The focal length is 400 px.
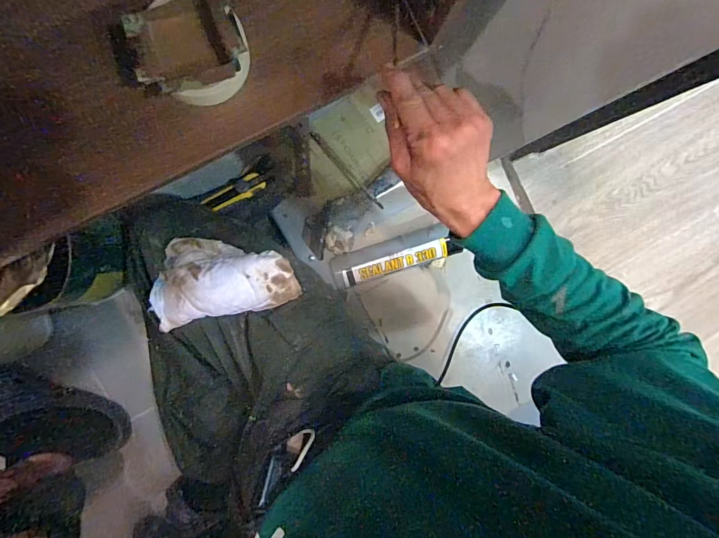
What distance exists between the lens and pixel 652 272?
69.0cm

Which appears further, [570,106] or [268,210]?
[268,210]

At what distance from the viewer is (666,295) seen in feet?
2.281

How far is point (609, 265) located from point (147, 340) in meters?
0.749

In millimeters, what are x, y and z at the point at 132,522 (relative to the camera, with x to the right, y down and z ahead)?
(-337, 377, 596)

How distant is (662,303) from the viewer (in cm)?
69.6

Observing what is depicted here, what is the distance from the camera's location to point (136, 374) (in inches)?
24.47

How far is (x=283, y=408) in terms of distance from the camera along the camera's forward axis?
48.6 cm

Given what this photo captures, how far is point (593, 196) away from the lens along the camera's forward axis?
671 millimetres

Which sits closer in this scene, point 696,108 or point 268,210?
point 268,210

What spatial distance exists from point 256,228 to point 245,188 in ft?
0.203

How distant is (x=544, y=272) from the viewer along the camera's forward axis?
13.93 inches

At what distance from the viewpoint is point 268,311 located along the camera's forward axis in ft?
1.613

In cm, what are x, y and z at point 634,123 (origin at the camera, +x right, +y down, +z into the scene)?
(46.5, -24.7, 68.2)

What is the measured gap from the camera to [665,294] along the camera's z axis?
2.283 feet

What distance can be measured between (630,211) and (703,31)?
1.505 ft

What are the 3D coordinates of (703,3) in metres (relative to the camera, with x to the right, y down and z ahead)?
(0.233, -0.180, 0.272)

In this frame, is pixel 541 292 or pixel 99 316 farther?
pixel 99 316

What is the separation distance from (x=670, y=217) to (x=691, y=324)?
7.76 inches

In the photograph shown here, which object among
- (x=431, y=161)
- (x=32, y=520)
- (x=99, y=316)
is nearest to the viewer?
(x=431, y=161)

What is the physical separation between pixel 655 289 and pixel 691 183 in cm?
19.1

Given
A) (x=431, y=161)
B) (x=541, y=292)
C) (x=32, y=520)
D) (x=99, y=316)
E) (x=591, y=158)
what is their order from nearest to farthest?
(x=431, y=161) < (x=541, y=292) < (x=32, y=520) < (x=99, y=316) < (x=591, y=158)

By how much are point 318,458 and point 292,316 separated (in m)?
0.171
